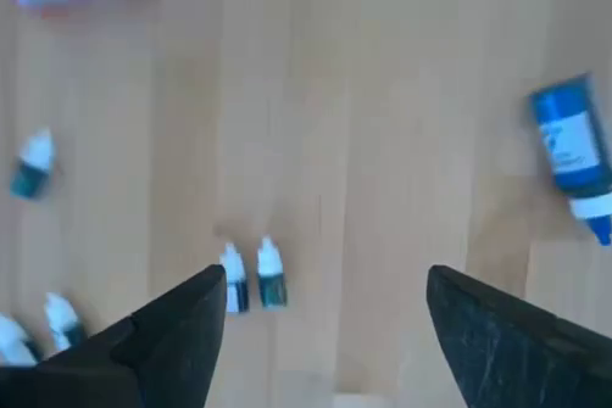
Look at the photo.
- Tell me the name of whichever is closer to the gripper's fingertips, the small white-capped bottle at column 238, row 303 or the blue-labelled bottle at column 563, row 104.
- the small white-capped bottle
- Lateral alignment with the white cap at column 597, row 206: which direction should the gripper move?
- right
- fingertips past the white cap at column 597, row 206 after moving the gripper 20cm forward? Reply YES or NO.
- YES
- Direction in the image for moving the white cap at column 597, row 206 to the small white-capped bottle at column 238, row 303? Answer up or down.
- down
